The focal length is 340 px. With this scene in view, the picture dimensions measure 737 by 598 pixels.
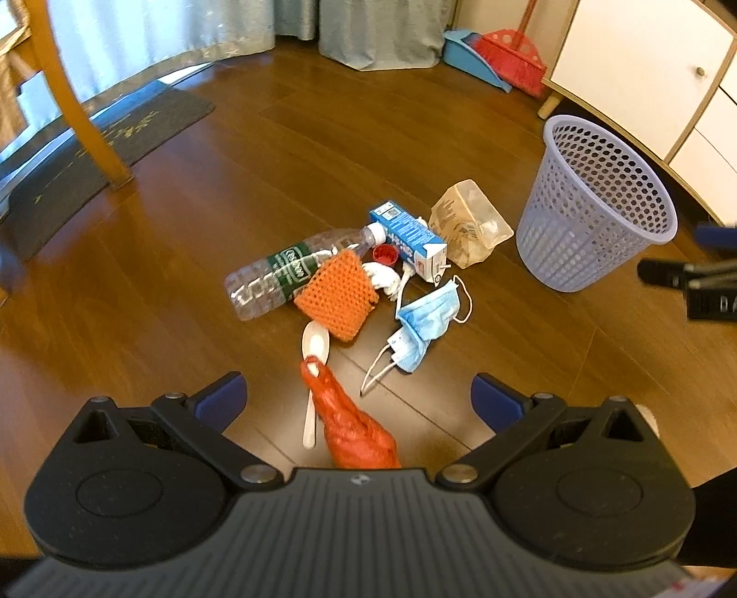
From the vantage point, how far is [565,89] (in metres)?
0.649

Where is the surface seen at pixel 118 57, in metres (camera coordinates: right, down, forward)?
(-0.606, -0.592, 0.539)

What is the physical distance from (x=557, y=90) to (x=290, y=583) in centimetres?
99.4

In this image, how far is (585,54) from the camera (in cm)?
54.0

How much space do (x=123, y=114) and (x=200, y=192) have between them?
0.484 meters

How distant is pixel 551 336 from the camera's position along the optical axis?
1.538 ft

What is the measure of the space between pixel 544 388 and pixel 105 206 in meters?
0.836

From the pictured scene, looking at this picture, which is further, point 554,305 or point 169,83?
point 169,83

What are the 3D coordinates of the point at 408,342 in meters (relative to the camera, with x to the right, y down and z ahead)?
(0.061, 0.063, 0.436)

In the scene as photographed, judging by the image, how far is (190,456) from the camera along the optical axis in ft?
0.222

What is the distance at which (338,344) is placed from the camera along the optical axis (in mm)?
444

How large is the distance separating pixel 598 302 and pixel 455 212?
32.8 cm

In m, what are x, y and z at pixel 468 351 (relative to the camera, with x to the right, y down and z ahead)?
(0.147, 0.079, 0.450)

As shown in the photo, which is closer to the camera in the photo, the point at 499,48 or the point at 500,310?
the point at 500,310

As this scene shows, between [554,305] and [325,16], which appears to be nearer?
[554,305]

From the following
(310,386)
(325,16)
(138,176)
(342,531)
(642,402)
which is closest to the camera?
(342,531)

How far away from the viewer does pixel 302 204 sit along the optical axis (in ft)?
1.809

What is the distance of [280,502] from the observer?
52 millimetres

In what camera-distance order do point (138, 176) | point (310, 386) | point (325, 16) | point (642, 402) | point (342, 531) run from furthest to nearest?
point (325, 16)
point (138, 176)
point (642, 402)
point (310, 386)
point (342, 531)

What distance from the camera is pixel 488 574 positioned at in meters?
0.035

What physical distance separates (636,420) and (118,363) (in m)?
0.542

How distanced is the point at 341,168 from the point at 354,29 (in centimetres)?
50.1

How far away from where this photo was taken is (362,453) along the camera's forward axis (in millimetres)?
325
